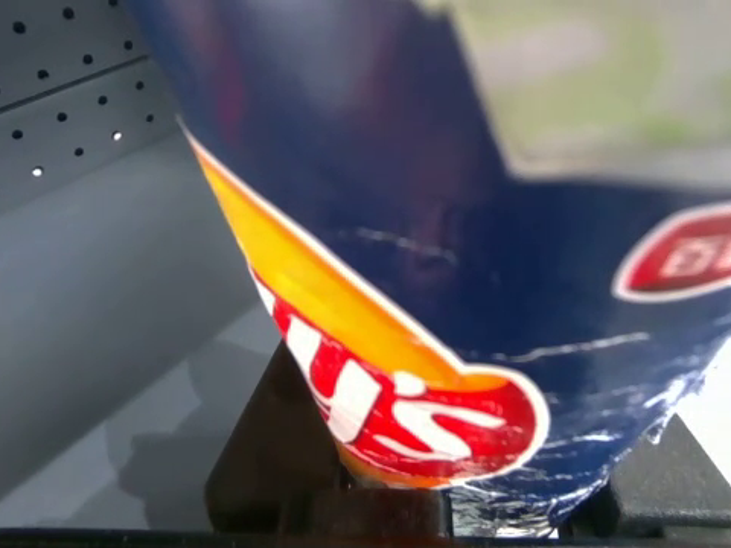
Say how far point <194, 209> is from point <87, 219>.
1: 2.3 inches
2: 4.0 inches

1

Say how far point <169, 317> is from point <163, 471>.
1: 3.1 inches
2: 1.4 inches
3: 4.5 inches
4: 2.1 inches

1

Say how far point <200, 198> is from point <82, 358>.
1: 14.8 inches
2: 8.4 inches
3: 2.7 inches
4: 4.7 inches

4

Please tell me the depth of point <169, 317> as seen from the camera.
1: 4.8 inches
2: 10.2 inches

2

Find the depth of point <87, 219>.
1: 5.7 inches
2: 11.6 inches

2

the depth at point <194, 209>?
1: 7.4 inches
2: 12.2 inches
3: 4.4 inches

2

